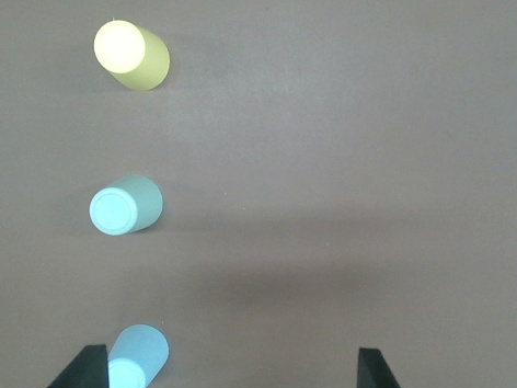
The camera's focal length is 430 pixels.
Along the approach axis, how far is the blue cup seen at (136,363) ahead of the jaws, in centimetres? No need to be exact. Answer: The along-axis distance from the fingertips to the blue cup seen at (136,363) works out to 33 centimetres.
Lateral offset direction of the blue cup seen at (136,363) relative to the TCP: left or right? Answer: Measured against the claw, the blue cup seen at (136,363) lies left.
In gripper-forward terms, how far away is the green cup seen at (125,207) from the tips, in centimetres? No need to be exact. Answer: Projected onto the approach axis, the distance from the fingertips to the green cup seen at (125,207) comes to 33 centimetres.
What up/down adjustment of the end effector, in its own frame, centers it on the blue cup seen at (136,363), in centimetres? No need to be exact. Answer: The TCP, moving up or down in the gripper frame to center on the blue cup seen at (136,363), needs to go 17 centimetres down.
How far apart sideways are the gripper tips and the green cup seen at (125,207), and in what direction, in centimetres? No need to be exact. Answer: The left/right gap between the gripper fingers and the green cup seen at (125,207) measures 15 centimetres to the left.
